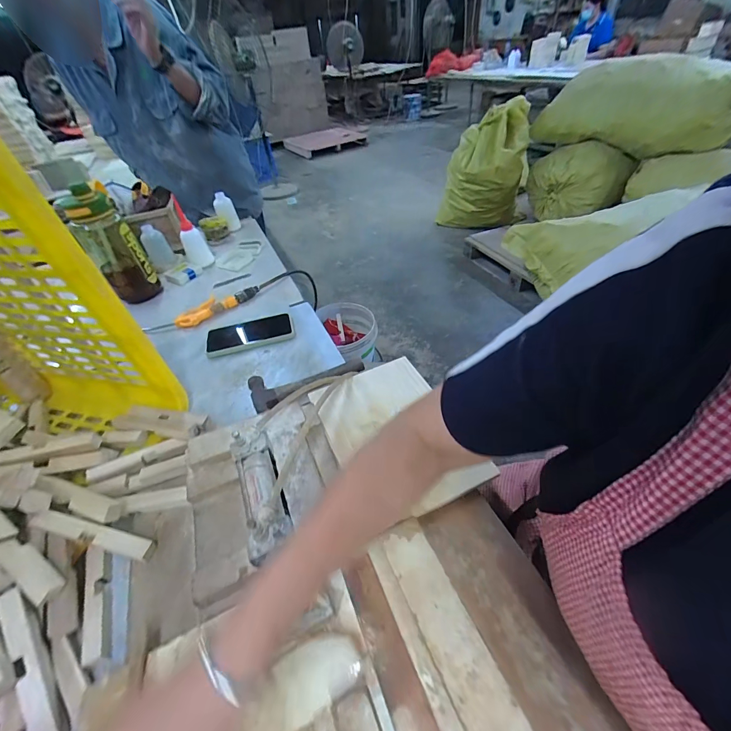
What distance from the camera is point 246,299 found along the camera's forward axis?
78.1 centimetres

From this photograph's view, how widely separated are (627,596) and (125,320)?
0.549 m

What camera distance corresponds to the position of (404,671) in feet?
0.897

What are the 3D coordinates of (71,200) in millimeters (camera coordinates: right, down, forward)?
(-582, -327, 675)

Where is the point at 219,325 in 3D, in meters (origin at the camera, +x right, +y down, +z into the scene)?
(-0.304, -0.084, 0.712)

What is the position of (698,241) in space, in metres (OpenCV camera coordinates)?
(0.147, -0.055, 0.151)

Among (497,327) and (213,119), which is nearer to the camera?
(213,119)

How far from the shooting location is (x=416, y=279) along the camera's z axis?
2.028 metres

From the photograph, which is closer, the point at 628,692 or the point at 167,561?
the point at 628,692

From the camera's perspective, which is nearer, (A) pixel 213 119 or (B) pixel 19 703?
(B) pixel 19 703

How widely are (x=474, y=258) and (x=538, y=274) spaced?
68.8 centimetres

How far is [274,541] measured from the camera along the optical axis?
1.080 ft

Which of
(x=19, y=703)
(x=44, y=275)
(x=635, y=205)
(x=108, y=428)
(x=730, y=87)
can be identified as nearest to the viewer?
(x=19, y=703)

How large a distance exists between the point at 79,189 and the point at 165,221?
0.282 metres

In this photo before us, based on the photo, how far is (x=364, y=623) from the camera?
294 mm

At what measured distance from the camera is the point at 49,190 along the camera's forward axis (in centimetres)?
159.0

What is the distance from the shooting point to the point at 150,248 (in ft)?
2.923

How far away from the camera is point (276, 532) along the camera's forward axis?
13.33 inches

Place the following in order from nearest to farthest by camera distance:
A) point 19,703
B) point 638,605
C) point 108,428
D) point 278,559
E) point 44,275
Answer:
point 638,605 < point 278,559 < point 19,703 < point 44,275 < point 108,428

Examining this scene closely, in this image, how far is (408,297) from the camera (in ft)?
6.445

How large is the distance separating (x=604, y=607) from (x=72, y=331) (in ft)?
2.107

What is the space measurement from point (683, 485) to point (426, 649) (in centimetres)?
24.5

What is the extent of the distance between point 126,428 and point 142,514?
0.148 m
